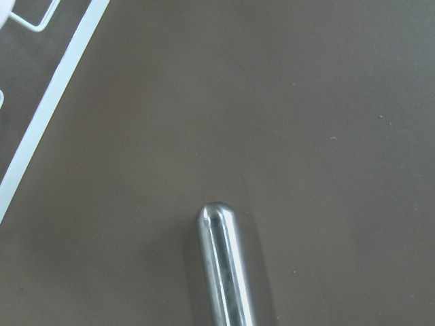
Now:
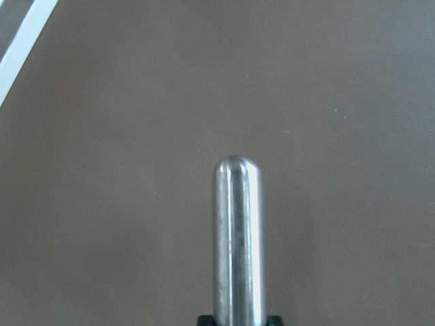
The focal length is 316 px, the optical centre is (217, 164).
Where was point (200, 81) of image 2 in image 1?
[247, 88]
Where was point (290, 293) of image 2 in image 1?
[338, 293]
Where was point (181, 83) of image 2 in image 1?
[229, 91]
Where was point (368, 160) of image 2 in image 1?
[413, 165]
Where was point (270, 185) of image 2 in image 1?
[318, 189]
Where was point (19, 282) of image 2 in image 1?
[77, 284]
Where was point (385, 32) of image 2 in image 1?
[429, 39]
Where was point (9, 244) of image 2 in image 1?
[67, 247]
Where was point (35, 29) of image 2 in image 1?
[84, 38]
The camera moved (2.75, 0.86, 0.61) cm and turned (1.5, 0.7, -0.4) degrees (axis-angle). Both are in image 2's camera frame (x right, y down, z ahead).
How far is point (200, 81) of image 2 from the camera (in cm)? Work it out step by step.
Same point in image 1: (247, 88)
Lens distortion: small
Without the rotation = (247, 88) rotated by (-1.5, -0.7, 0.4) degrees = (243, 97)
Disparity in x = 243 - 200 = 43 px
Pixels from centre = 243 - 217 = 26 px
Depth = (focal length * move right - pixels from centre * move ahead) / disparity = (316 * 2.75 - 26 * 0.61) / 43 = (869 - 15.86) / 43 = 853.14 / 43 = 19.8 cm
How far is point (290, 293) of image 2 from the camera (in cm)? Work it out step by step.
Same point in image 1: (338, 293)
Lens distortion: small
Without the rotation = (338, 293) rotated by (-1.5, -0.7, 0.4) degrees = (334, 303)
Disparity in x = 334 - 290 = 44 px
Pixels from centre = 334 - 217 = 117 px
Depth = (focal length * move right - pixels from centre * move ahead) / disparity = (316 * 2.75 - 117 * 0.61) / 44 = (869 - 71.37) / 44 = 797.63 / 44 = 18.1 cm
